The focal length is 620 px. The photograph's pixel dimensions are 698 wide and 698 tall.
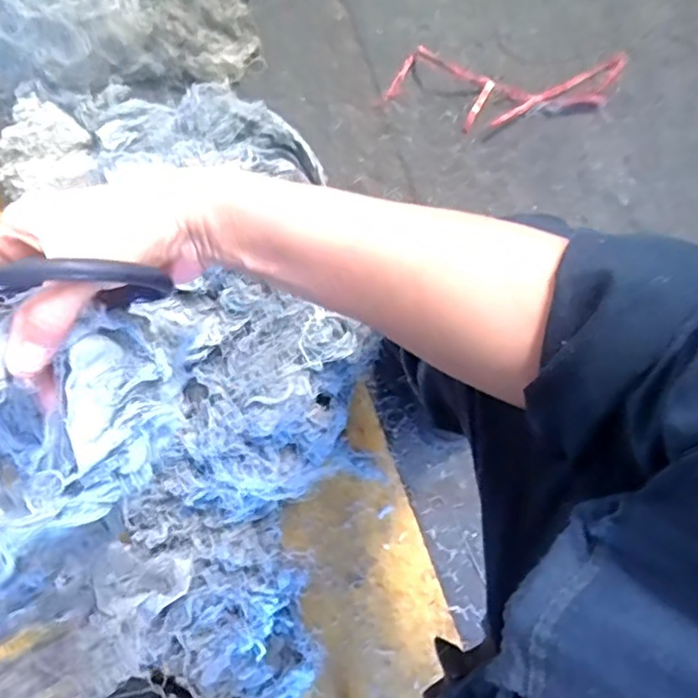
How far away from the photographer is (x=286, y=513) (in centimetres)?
80.1

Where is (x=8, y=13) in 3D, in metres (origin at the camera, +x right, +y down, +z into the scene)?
(-0.452, -0.445, 0.822)

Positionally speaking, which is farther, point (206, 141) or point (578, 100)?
point (578, 100)

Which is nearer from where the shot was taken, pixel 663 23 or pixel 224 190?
pixel 224 190

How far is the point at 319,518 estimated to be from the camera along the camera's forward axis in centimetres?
80.5

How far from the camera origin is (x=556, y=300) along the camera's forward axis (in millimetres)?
278

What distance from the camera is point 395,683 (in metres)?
0.78

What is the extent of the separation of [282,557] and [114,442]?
0.49 m

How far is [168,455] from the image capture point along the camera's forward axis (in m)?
0.73

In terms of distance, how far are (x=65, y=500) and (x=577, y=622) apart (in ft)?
0.81

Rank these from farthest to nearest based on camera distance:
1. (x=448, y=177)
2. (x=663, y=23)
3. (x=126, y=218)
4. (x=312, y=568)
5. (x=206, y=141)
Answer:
(x=663, y=23) > (x=448, y=177) > (x=312, y=568) > (x=206, y=141) > (x=126, y=218)

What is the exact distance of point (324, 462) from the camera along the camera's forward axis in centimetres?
78.7

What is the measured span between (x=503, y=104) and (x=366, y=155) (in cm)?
21.6

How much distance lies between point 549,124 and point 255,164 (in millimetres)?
473

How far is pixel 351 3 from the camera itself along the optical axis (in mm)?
960

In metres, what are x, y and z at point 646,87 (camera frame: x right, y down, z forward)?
(0.452, -0.397, 0.940)

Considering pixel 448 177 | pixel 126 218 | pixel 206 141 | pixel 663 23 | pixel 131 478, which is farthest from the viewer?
pixel 663 23

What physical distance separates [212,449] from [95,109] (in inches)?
20.74

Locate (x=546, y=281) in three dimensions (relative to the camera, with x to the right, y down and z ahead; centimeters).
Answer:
(9.0, -3.1, 28.4)

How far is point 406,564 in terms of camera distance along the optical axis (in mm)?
797

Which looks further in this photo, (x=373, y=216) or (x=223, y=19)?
(x=223, y=19)

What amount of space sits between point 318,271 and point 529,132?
712mm

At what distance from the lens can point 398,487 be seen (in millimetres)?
808
